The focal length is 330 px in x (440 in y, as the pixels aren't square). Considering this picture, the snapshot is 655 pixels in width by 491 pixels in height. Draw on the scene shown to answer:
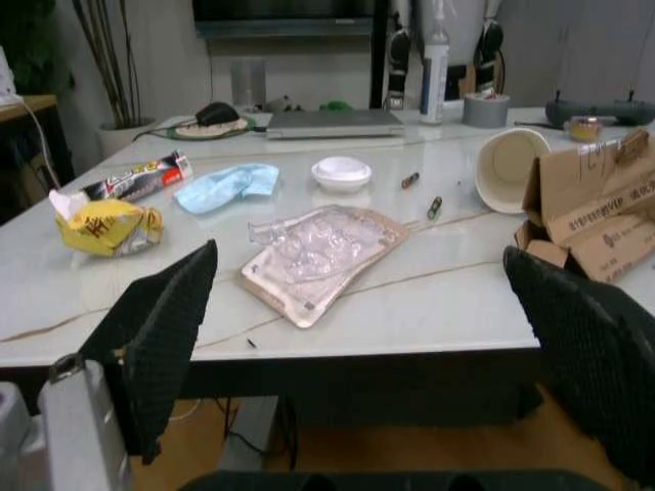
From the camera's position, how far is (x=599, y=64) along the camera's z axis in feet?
4.28

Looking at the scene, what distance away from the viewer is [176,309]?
8.6cm

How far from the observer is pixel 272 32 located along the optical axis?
7.350ft

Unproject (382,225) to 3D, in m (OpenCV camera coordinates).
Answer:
(0.071, -0.016, 0.407)

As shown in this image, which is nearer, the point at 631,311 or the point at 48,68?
the point at 631,311

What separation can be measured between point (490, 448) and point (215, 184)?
108.3 cm

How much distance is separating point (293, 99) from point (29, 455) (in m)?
2.61

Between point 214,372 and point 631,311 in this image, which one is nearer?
point 631,311

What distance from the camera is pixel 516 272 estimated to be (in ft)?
0.38

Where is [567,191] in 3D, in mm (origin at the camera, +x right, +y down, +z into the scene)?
(255, -40, 343)

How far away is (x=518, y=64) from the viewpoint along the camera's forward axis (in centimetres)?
195.1

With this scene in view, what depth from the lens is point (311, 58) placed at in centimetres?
243.2

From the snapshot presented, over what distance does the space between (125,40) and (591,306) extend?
9.340ft

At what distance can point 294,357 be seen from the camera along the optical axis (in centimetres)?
25.7

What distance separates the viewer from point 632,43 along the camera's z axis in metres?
1.15

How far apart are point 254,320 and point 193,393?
0.210 feet

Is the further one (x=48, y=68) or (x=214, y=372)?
(x=48, y=68)

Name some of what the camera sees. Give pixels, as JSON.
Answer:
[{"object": "clear blister pack", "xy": [322, 257]}]
